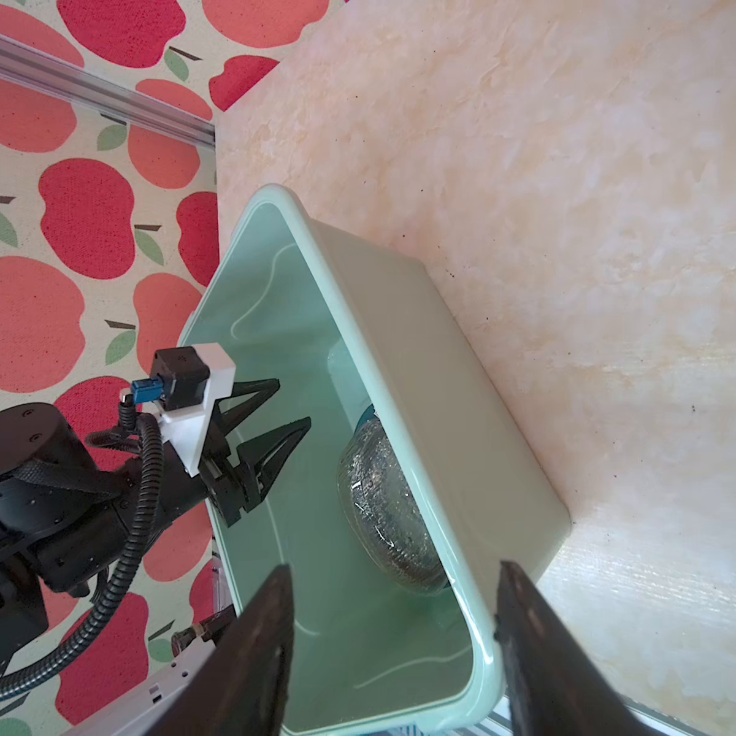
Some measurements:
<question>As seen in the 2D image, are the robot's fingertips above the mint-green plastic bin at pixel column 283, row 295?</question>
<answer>No.</answer>
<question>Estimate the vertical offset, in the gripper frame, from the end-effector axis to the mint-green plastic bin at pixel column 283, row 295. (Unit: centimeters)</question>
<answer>5.1cm down.</answer>
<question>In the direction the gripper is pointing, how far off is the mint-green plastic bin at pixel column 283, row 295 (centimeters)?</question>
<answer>34.8cm.</answer>
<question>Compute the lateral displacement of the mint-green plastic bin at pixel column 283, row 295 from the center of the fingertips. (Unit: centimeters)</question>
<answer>11.4cm to the left.</answer>
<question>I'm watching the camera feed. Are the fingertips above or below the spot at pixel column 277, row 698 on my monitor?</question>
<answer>Above.</answer>
